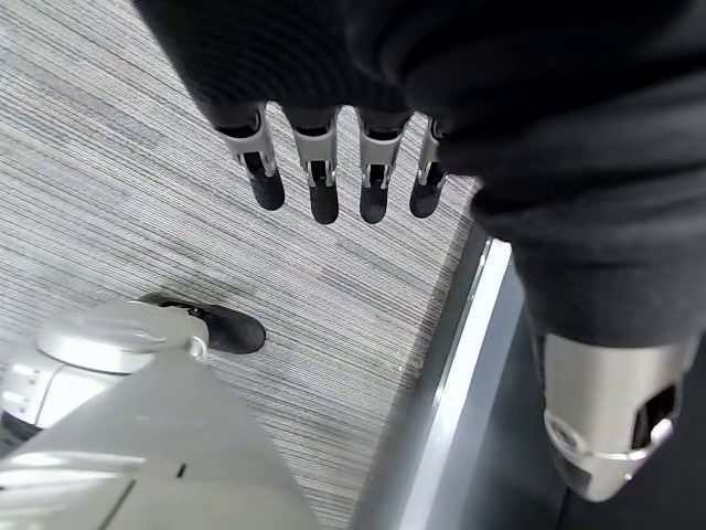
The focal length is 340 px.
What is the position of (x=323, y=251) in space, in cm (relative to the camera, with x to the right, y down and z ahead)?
(-6.4, -5.8, 58.7)

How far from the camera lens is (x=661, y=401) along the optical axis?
0.205ft

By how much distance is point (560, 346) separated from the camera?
65 mm

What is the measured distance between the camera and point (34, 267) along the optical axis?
445 mm

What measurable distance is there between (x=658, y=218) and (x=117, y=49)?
0.673 meters

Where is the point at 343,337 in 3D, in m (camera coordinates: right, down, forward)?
(-0.031, 0.090, 0.593)

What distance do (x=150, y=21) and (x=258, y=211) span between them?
506mm

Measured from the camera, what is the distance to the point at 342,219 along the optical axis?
603 mm

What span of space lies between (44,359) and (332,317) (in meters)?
0.418

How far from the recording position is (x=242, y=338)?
0.514 m

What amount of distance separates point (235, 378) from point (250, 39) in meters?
0.526

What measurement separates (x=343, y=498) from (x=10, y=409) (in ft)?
1.704

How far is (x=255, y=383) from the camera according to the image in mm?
537

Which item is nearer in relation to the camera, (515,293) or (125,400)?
(125,400)

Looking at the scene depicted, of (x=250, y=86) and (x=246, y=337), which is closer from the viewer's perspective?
(x=250, y=86)

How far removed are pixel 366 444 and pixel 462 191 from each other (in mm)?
513

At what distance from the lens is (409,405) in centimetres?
61.6

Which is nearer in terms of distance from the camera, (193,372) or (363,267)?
(193,372)

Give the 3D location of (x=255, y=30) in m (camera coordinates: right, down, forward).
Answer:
(-0.020, -0.048, 0.065)

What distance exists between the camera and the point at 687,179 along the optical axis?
43mm

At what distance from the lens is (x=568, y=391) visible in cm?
6.8

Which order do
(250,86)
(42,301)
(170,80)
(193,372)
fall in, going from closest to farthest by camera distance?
(250,86) < (193,372) < (42,301) < (170,80)

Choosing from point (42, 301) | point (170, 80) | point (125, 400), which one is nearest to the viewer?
point (125, 400)
